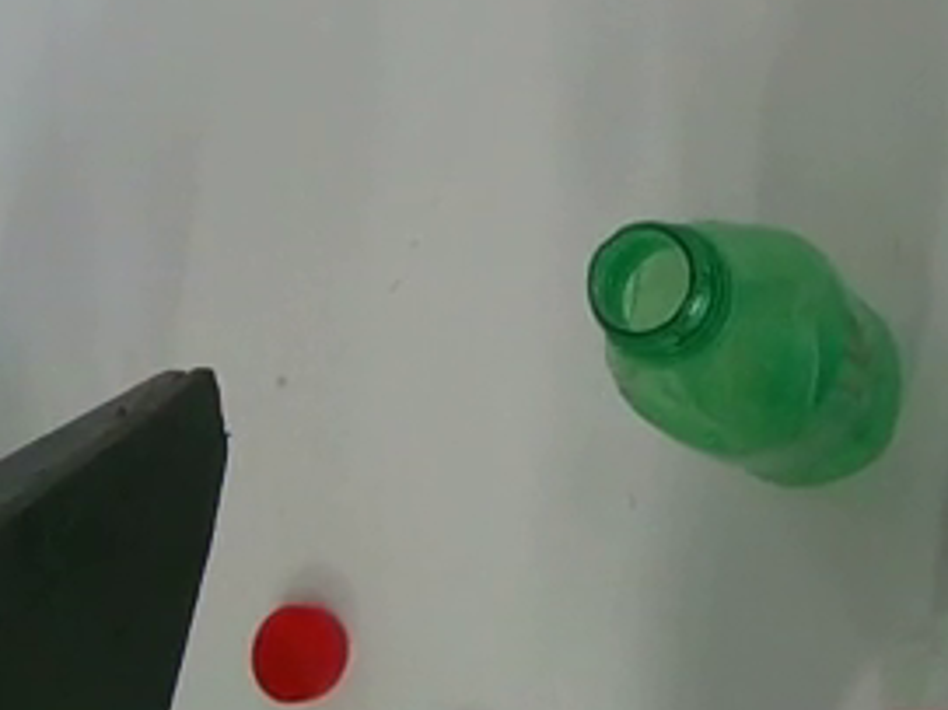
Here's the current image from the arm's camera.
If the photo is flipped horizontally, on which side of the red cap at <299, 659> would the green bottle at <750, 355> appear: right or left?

Left.

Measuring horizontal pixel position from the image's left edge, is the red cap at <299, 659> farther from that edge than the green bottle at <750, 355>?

No.

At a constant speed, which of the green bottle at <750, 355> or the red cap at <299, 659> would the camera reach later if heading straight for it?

The red cap.

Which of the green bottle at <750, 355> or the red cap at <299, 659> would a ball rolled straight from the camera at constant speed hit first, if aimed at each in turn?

The green bottle.

